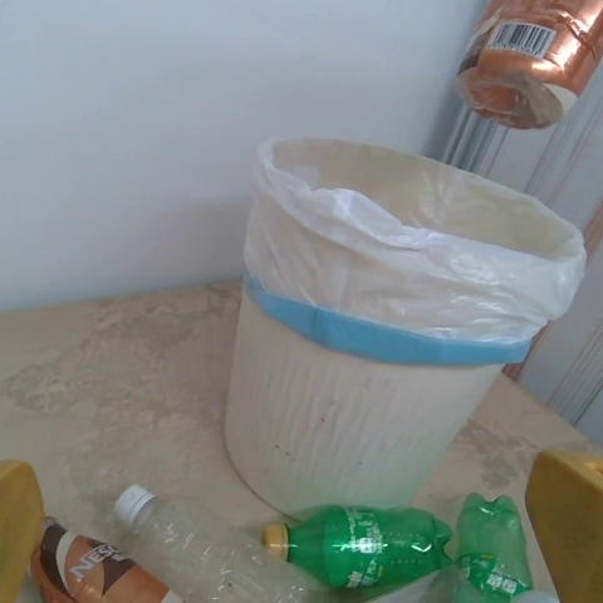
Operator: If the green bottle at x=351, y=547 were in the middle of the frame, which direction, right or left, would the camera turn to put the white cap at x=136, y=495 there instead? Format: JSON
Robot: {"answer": "left"}
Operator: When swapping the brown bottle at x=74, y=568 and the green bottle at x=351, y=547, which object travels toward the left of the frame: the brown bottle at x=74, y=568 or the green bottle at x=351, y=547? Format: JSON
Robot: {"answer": "the green bottle"}
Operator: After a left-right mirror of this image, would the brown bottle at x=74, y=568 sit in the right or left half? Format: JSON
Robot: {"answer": "right"}
